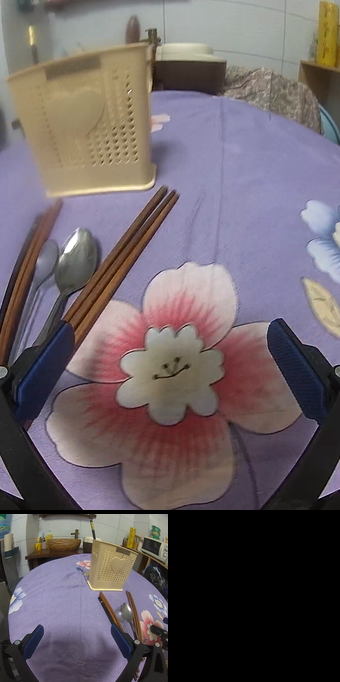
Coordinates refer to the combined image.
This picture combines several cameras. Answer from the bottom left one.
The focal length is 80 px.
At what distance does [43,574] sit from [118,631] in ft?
1.075

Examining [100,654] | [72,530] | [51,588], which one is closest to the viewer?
[100,654]

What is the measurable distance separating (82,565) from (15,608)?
369 millimetres

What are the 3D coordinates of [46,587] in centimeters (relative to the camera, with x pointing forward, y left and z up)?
(24.1, 11.7, 3.3)

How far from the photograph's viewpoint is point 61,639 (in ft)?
0.450

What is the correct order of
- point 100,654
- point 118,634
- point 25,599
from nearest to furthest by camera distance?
point 118,634 < point 100,654 < point 25,599

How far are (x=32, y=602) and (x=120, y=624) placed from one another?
224 millimetres

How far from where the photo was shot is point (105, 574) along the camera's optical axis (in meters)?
0.237

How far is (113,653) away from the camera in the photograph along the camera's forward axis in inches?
5.01

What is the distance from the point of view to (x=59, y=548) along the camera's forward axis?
0.697m

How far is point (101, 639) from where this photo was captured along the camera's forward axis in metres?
0.148

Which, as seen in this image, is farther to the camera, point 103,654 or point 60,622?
point 60,622

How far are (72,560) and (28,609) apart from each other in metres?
0.396

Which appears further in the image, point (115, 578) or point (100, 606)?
point (115, 578)

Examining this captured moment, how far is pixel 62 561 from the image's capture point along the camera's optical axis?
449mm

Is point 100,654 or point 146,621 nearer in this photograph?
point 100,654

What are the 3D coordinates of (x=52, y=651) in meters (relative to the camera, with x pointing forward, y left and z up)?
(0.115, 0.052, -0.093)

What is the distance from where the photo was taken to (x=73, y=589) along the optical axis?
0.834ft

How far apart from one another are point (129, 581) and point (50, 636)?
411 millimetres

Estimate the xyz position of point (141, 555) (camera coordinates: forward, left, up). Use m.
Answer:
(0.880, -0.850, 0.608)

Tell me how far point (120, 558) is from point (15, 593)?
333 mm

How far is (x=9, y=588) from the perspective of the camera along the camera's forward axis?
593 millimetres

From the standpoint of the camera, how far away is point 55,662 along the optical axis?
0.335 feet
